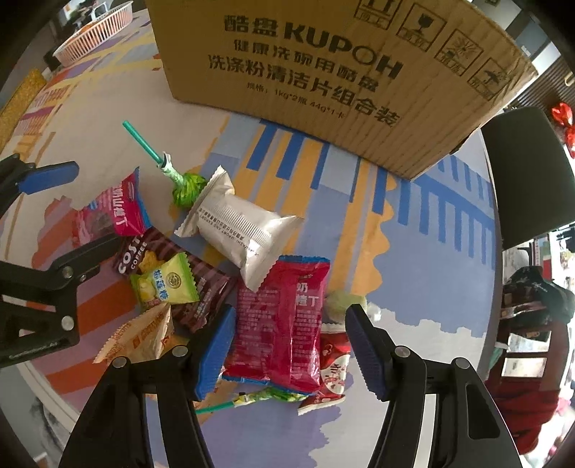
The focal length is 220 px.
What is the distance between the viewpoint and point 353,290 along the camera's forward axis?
5.79 inches

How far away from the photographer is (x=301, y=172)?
0.160 meters

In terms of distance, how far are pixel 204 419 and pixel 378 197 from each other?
0.708 ft

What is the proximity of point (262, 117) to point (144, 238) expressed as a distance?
130 mm

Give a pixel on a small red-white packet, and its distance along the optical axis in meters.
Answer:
(331, 364), 0.116 meters

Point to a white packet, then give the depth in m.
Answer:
[244,230], 0.119 m

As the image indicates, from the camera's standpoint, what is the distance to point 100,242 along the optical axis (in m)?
0.095

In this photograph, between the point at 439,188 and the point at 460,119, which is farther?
the point at 439,188

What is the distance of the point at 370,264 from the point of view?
0.152 metres

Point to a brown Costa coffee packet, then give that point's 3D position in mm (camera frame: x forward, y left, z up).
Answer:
(151, 248), at (127, 93, -1)

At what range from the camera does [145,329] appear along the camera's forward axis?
93 millimetres

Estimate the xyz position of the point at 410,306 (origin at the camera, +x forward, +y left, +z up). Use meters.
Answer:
(0.150, -0.093, -0.046)

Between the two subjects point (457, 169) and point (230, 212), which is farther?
point (457, 169)

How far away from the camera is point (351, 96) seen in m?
0.110

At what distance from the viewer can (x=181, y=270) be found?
12.0 cm

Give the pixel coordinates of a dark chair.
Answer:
(525, 173)

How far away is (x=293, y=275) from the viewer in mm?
125

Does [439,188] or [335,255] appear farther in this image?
[439,188]

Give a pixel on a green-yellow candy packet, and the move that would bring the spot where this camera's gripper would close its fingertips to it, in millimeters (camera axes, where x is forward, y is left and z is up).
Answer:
(169,288), offset (-17, 71, 13)

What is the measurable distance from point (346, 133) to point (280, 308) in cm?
13.0

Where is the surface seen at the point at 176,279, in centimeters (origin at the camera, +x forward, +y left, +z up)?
(11.7, 6.6, -1.9)

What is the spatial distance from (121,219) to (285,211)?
112 millimetres

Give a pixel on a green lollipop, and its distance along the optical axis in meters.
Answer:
[187,187], 0.124 meters
